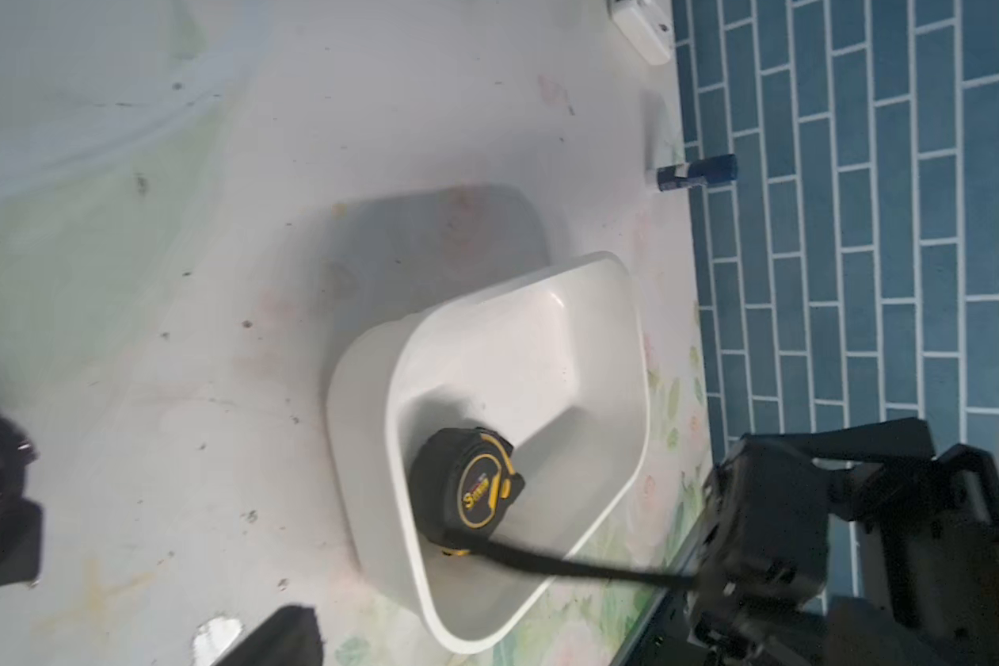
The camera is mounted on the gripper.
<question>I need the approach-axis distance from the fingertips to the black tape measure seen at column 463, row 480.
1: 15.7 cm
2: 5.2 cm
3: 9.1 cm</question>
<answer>1</answer>
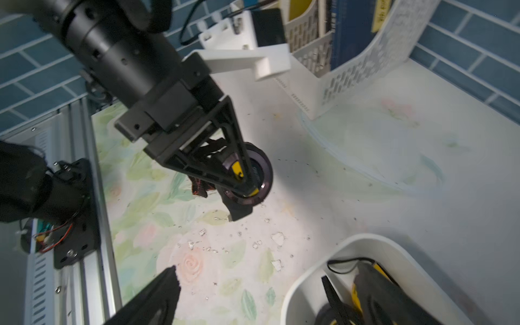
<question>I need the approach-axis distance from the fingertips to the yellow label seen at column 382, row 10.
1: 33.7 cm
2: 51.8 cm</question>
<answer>1</answer>
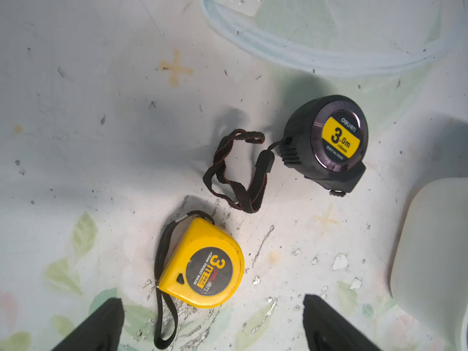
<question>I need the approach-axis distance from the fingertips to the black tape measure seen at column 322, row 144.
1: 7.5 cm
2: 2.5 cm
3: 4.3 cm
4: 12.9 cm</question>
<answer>1</answer>
